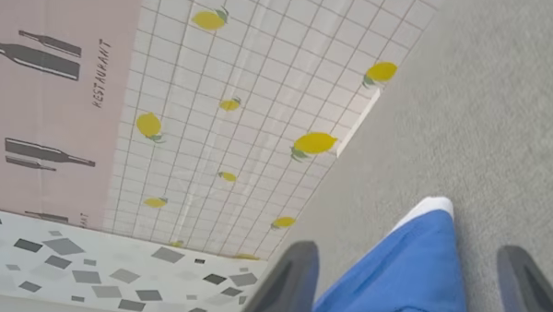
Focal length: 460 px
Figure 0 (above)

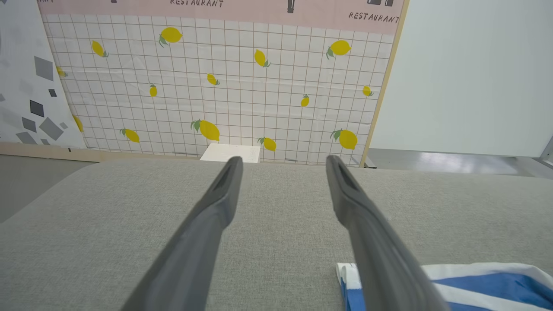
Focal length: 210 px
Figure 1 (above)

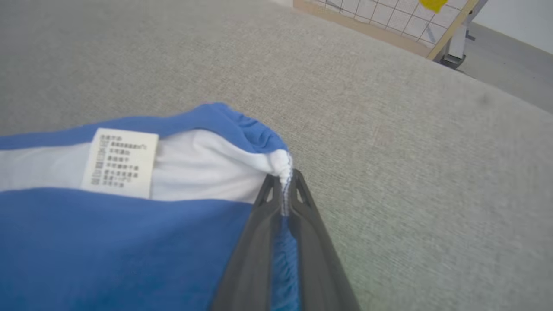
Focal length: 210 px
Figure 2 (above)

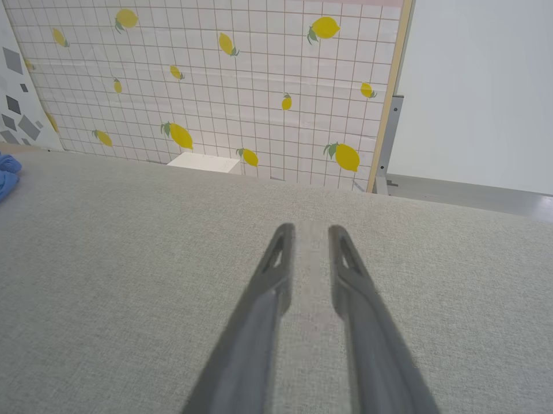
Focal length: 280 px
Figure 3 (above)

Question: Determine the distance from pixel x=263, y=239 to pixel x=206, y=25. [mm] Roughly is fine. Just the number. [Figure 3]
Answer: 743

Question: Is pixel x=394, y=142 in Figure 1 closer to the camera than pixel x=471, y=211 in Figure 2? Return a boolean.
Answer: False

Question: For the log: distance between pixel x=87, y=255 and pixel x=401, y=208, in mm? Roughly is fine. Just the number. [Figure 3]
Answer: 391

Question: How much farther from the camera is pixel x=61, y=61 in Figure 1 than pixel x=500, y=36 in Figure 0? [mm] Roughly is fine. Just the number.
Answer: 495

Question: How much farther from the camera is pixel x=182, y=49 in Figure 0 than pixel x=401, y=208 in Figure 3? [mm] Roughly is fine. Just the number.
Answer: 584

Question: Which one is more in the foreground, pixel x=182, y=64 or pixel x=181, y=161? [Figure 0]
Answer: pixel x=182, y=64

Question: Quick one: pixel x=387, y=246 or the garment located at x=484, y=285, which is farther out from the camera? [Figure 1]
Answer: garment located at x=484, y=285

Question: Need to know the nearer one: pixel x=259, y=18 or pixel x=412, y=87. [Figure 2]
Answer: pixel x=412, y=87

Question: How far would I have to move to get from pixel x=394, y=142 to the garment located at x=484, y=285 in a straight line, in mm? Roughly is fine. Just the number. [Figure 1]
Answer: 999

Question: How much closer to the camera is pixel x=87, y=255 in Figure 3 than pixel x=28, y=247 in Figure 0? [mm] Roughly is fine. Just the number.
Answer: 1182

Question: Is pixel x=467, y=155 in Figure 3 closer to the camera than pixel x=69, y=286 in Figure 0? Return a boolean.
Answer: True

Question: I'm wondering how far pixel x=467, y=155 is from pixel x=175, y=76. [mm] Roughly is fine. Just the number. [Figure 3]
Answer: 1009

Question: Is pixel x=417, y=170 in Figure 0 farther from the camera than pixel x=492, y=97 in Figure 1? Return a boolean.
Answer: False

